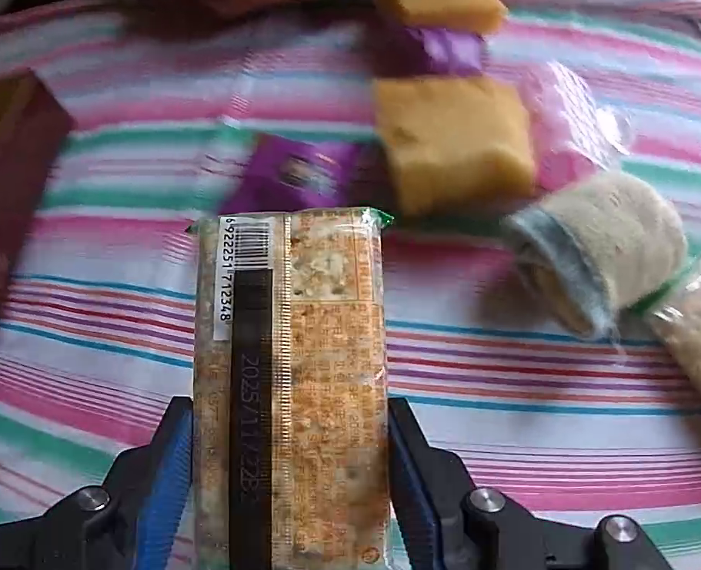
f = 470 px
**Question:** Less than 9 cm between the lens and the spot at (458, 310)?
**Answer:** Nope

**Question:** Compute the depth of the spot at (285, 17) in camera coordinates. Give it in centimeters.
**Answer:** About 29.6 cm from the camera.

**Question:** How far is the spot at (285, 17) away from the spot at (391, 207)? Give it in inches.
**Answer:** Around 7.2 in.

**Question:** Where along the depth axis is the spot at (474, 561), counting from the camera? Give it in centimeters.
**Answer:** The camera is 6.9 cm from the spot at (474, 561).

